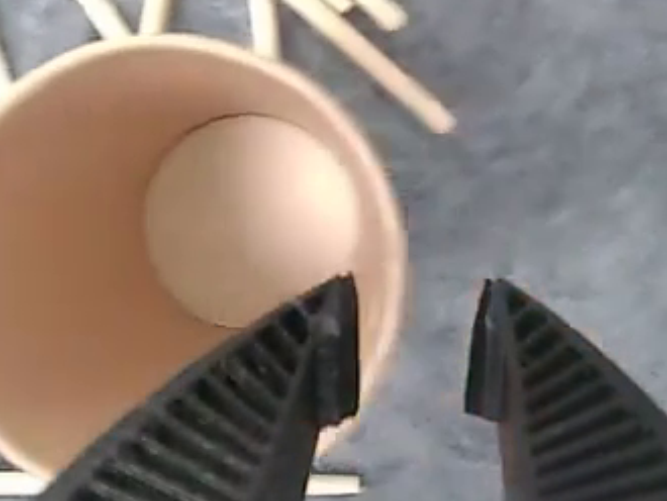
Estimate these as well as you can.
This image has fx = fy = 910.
> Range to point x=77, y=146? [mm]
189mm
> How far from the camera would you say point x=469, y=73 is? [mm]
229mm
> Measure how far point x=128, y=112 and point x=69, y=225 are from each other. [mm]
27mm
> Answer this for the image: point x=132, y=247 closer to the camera than point x=128, y=112?
no
> does point x=69, y=225 sit closer to the lens than point x=401, y=483 does
yes
